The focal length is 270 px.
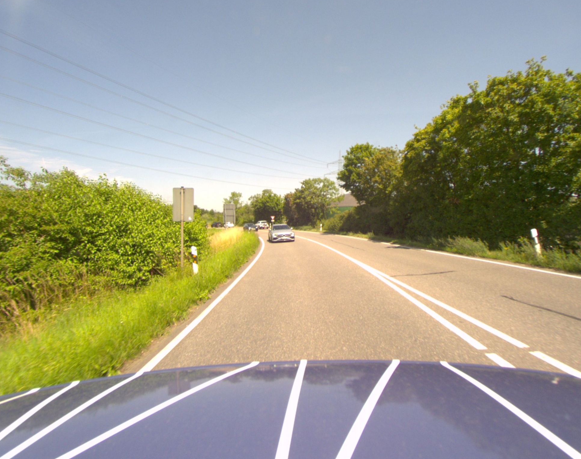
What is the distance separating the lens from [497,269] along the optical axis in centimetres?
772

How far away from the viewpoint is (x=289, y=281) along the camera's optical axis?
766 cm

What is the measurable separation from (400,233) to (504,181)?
9468 mm

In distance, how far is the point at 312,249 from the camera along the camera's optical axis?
16.3 m

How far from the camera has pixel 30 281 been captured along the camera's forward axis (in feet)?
17.4

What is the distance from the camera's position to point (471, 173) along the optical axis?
13.1 meters

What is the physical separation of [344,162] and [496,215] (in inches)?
608

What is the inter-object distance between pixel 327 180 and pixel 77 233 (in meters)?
37.0

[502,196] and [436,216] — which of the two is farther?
[436,216]

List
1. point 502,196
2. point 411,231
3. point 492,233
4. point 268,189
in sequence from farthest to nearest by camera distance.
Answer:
point 268,189
point 411,231
point 492,233
point 502,196

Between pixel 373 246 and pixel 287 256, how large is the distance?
563 cm

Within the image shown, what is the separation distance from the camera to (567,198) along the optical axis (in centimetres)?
826

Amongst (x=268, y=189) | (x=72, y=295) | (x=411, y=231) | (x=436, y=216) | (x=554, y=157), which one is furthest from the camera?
(x=268, y=189)

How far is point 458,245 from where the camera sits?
33.4 ft

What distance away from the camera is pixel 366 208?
26.2 meters

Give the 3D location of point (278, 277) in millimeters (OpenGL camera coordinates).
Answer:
(-338, -1454, -8392)

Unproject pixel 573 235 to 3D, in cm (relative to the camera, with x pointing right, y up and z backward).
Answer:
(894, -18, -810)

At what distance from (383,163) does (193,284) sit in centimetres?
1922

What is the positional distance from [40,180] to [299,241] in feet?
53.0

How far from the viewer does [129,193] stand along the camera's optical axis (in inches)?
347

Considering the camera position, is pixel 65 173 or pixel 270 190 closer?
pixel 65 173

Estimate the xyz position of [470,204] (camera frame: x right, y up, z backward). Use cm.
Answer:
(867, 119, -1258)

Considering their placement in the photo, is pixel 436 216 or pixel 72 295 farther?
pixel 436 216
